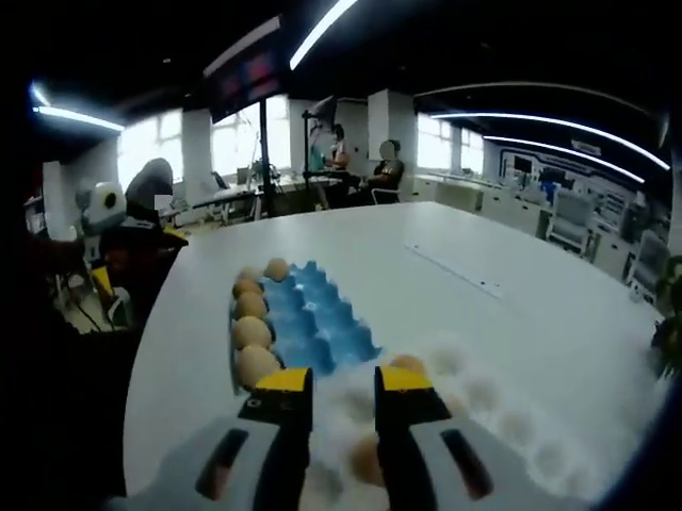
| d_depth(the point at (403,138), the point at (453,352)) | 380 cm |
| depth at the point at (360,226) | 71 cm |
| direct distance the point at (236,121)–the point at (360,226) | 451 cm |
